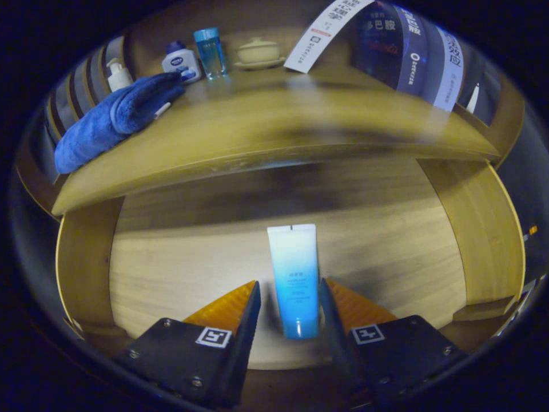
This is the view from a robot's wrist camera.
Q: I'd like the distance from the camera to pixel (x=403, y=286). Measure in millimetres.
A: ~138 mm
Q: What depth does the camera see the wooden drawer at (x=160, y=269) at in millimetres?
A: ~180 mm
Q: In terms of distance to the camera, which is greater: the countertop at (x=264, y=126) or pixel (x=414, y=260)?
A: pixel (x=414, y=260)
Q: Which lies at the greater depth: pixel (x=309, y=309) or pixel (x=140, y=266)?
A: pixel (x=140, y=266)
Q: What distance separates pixel (x=269, y=197) from the camera in millimetres?
A: ~211 mm
Q: How far away does pixel (x=285, y=275) sit from the point where this was shot in millimetres?
A: ~125 mm
Q: How far into the scene is pixel (x=222, y=290), counting from the camera in millimetres?
A: ~163 mm
